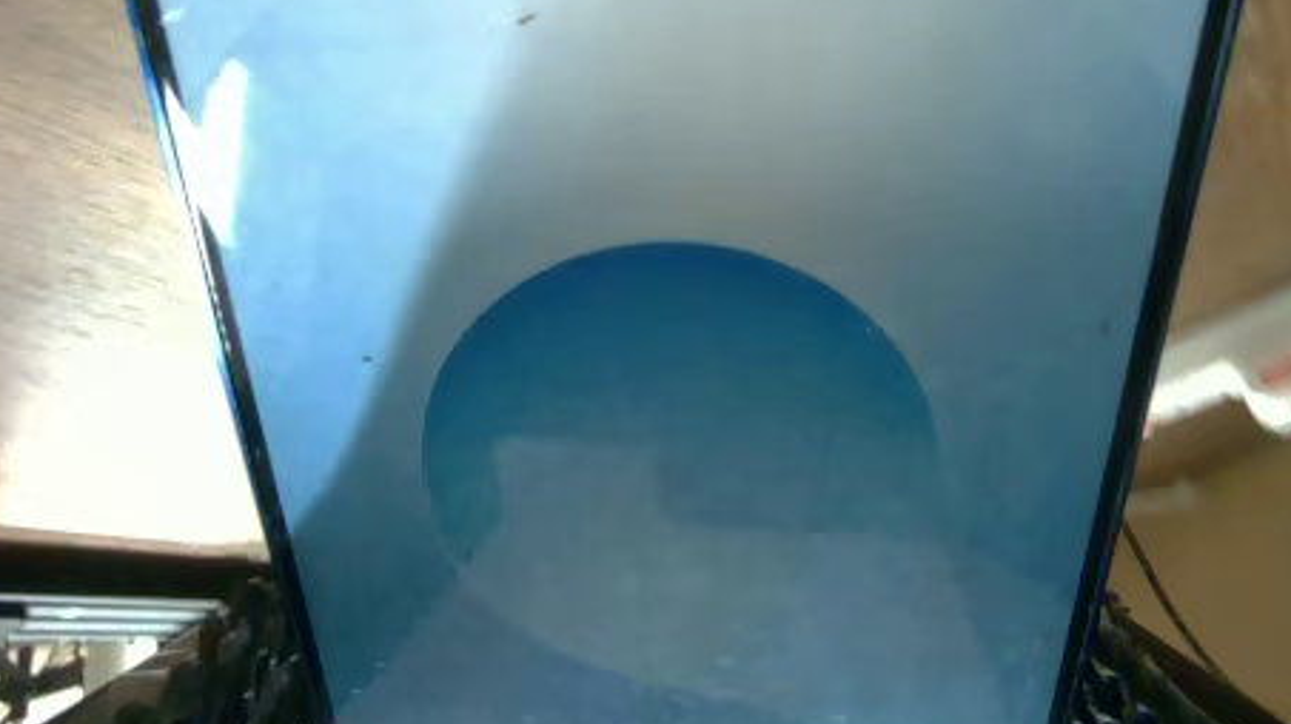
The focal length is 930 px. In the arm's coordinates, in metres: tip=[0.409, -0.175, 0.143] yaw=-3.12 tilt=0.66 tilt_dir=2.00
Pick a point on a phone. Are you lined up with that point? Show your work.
Phone: at (688, 126)
Going straight down, the gripper lands at: (697, 646)
Offset right in the image ≈ 0.007 m
Offset up in the image ≈ 0.047 m
Image right, in the arm's axes = (cos(yaw), sin(yaw)) = (cos(-3.12), sin(-3.12)) = (-1.000, -0.022)
Image up, in the arm's axes = (-sin(yaw), cos(yaw)) = (0.022, -1.000)
Move = offset right * image right + offset up * image up = 0.007 * (-1.000, -0.022) + 0.047 * (0.022, -1.000) = (-0.006, -0.047) m
Goal = tip + move = (0.409, -0.175) + (-0.006, -0.047) = (0.403, -0.222) m
Length of the move = sqrt((-0.006)^2 + (-0.047)^2) = 0.047 m
Lined up (within 0.02 m)? 0.047 >= 0.02, so no
